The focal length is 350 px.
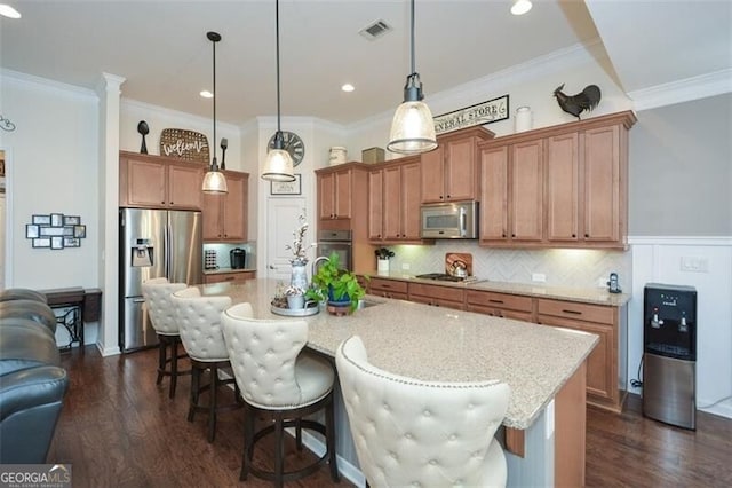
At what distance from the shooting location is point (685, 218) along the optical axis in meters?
2.87

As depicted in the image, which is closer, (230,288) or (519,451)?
(519,451)

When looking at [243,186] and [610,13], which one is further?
[243,186]

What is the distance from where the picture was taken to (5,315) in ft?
5.51

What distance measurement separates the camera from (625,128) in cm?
295

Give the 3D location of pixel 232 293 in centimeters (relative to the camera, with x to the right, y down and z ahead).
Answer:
(-116, 43, 309)

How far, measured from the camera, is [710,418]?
2.69 m

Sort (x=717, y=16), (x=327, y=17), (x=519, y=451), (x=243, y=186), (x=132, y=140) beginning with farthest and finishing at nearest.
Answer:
(x=243, y=186)
(x=132, y=140)
(x=327, y=17)
(x=717, y=16)
(x=519, y=451)

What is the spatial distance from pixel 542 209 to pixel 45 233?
18.0 feet

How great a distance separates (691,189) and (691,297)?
2.98 ft

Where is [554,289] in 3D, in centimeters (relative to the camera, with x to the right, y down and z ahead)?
(179, 43, 336)

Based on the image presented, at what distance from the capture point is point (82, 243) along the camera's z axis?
4.41m

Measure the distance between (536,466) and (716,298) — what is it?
2592 mm

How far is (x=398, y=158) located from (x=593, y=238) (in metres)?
2.48

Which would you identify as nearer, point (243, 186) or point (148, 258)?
point (148, 258)

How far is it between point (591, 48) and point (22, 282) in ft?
21.1

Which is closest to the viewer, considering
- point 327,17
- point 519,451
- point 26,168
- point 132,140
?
point 519,451

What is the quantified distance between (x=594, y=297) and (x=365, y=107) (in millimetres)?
3631

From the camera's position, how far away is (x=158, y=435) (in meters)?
2.43

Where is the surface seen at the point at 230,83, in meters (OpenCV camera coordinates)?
(-1.60, -1.90, 4.19)

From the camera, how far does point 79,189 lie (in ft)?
14.3

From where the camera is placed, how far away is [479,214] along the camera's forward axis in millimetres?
3842

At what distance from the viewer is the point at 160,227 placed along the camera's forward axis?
174 inches
